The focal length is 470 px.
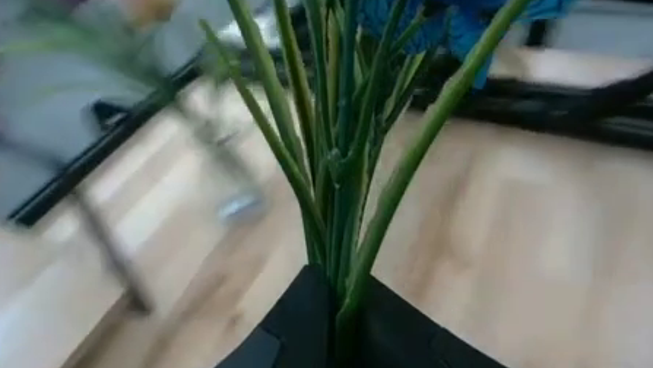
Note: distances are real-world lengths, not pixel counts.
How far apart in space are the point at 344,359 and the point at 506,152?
0.485m

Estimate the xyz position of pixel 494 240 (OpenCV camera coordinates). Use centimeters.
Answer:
(15.3, 5.2, 44.3)

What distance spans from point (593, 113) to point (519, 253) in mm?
200

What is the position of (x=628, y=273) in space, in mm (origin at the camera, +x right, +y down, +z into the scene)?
(254, 76, 412)

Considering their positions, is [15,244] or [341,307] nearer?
[341,307]

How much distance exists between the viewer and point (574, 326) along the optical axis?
379mm

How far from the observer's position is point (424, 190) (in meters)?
0.496

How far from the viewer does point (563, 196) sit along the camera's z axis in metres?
0.480

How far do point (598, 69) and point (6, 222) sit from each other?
0.705m

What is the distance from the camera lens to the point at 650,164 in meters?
0.508

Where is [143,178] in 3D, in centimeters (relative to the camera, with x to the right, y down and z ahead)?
(-22.6, -0.6, 56.9)

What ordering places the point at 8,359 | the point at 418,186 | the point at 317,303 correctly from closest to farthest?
1. the point at 317,303
2. the point at 8,359
3. the point at 418,186

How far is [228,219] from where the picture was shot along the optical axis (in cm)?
51.3

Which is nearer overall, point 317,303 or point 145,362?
point 317,303

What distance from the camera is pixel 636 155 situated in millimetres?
519

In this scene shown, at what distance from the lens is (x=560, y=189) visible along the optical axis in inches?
19.23

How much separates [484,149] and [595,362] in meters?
0.250

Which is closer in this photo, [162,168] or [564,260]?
[564,260]

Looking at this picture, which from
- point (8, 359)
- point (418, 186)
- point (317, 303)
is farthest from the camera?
point (418, 186)

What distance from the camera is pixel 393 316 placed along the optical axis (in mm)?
79

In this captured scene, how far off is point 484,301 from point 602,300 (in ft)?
0.308

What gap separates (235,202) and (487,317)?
0.931 ft

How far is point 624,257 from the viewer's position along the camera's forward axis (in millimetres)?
425
